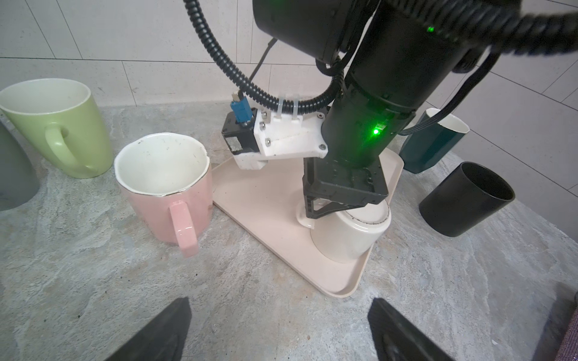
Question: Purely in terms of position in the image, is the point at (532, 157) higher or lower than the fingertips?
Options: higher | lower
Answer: higher

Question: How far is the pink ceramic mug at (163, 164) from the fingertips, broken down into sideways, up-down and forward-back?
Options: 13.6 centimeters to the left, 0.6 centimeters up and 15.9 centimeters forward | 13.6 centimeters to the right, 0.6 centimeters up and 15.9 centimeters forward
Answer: 13.6 centimeters to the left, 0.6 centimeters up and 15.9 centimeters forward

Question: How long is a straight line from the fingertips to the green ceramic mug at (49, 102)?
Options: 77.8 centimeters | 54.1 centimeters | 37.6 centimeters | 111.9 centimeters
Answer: 37.6 centimeters

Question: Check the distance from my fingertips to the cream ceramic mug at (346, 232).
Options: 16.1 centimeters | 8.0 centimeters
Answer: 16.1 centimeters

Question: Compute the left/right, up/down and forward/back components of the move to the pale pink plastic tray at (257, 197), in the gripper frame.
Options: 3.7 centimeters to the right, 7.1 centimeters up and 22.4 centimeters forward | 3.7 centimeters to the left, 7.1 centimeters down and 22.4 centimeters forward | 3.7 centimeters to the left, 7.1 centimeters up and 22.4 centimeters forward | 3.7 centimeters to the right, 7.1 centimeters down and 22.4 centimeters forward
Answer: 3.7 centimeters to the left, 7.1 centimeters down and 22.4 centimeters forward

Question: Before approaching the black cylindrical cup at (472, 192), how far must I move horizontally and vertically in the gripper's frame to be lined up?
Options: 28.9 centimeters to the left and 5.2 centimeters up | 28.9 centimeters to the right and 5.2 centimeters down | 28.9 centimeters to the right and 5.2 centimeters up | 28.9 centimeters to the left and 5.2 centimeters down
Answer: 28.9 centimeters to the right and 5.2 centimeters down

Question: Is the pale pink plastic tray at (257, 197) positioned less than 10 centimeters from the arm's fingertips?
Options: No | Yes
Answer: No

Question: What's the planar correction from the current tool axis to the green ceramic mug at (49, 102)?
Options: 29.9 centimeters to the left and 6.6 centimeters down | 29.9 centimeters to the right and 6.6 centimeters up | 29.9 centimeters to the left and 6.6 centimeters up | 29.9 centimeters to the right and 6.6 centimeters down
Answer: 29.9 centimeters to the left and 6.6 centimeters up

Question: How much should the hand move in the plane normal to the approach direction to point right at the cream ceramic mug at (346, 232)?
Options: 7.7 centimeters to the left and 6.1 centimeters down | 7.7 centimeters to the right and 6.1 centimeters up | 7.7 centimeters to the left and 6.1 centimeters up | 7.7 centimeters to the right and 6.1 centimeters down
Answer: 7.7 centimeters to the right and 6.1 centimeters down

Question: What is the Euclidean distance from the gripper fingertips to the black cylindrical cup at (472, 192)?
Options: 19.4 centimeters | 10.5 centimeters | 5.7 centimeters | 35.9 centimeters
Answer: 35.9 centimeters

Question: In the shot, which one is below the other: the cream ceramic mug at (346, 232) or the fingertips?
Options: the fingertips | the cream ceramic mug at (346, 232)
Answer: the fingertips

